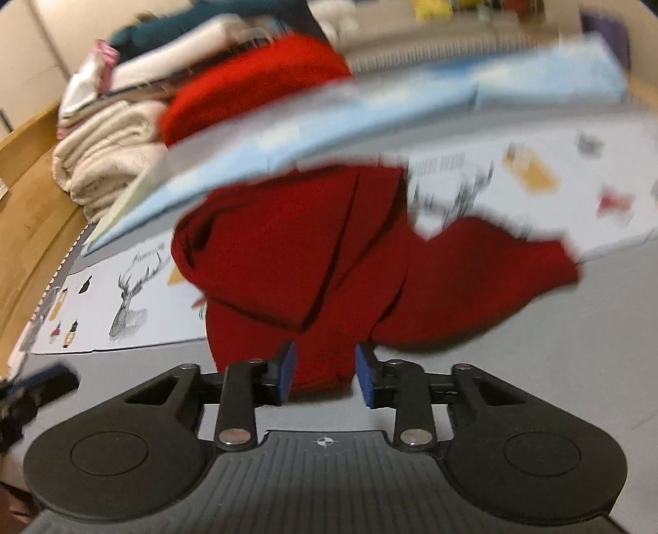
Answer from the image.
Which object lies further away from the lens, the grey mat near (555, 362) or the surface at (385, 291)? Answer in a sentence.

Ranking the grey mat near (555, 362) and the surface at (385, 291) by depth, the farther comes out as the surface at (385, 291).

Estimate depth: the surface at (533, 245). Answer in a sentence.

The surface at (533, 245) lies at roughly 28.3 cm from the camera.

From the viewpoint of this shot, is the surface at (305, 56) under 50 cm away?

No

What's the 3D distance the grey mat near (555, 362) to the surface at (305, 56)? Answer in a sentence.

A straight line from the grey mat near (555, 362) to the surface at (305, 56) would be 85.0 cm long.

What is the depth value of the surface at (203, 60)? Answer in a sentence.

Measured from the camera, the surface at (203, 60) is 69.6 cm away.

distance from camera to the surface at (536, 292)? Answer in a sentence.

In this image, the depth of the surface at (536, 292) is roughly 26.9 cm.

